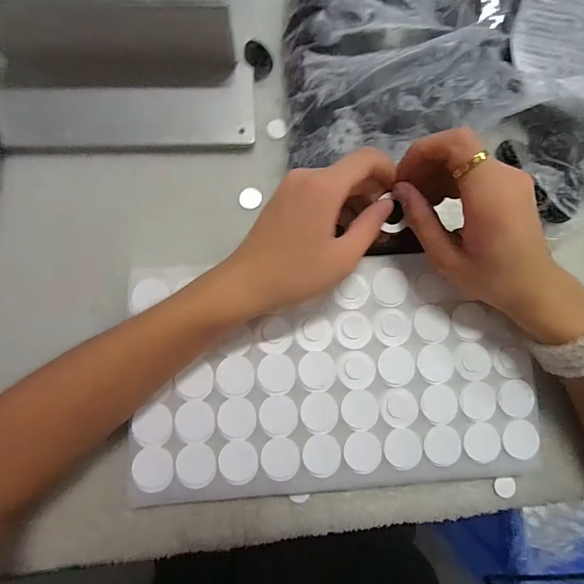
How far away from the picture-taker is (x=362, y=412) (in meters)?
0.258

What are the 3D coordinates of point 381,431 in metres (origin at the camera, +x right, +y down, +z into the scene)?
(0.064, 0.099, 0.258)

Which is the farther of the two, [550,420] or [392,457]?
[550,420]

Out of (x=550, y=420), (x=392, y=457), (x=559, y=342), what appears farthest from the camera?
(x=550, y=420)

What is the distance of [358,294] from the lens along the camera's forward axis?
0.874 feet

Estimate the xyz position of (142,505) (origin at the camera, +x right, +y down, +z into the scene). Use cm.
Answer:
(-10.3, 14.7, 24.9)

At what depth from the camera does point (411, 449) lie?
0.844 feet

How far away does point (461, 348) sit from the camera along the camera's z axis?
26.6 cm

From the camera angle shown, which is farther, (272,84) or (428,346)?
(272,84)

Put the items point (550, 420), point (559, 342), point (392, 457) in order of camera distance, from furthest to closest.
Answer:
point (550, 420) > point (392, 457) > point (559, 342)

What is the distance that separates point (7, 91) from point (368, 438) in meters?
0.372

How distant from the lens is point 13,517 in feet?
0.685

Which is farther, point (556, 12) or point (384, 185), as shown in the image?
point (556, 12)

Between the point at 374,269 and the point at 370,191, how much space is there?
5.9 centimetres

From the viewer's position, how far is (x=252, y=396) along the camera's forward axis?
25.5 cm

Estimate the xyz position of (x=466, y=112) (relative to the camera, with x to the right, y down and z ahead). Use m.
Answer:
(0.122, -0.126, 0.253)

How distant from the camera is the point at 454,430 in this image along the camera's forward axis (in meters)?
0.259

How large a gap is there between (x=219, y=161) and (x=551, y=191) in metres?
0.270

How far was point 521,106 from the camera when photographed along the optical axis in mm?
250

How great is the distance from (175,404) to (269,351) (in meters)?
0.075

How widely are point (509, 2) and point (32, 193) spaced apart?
393 millimetres

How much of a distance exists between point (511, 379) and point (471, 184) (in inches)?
6.05

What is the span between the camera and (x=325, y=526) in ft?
0.880
